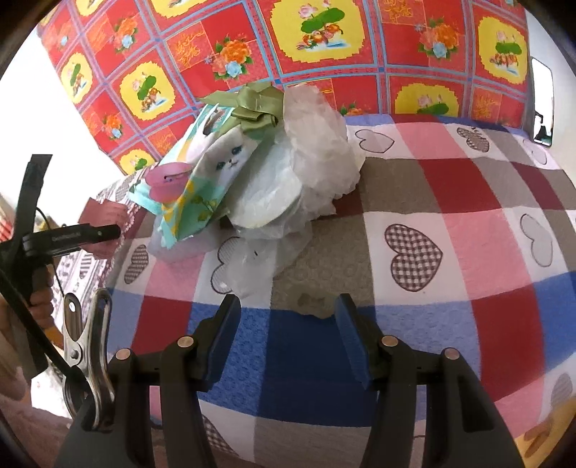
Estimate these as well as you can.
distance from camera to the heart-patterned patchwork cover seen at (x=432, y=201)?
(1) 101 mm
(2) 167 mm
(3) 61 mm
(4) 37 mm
2
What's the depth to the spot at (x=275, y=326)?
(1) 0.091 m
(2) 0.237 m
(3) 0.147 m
3
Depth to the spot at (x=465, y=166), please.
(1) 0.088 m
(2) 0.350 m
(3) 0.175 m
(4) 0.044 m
3
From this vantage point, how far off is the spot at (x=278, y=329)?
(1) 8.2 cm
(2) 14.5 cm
2
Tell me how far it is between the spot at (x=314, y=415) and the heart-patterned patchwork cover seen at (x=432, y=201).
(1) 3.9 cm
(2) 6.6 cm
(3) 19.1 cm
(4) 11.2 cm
3
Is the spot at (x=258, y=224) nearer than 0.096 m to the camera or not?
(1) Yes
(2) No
2
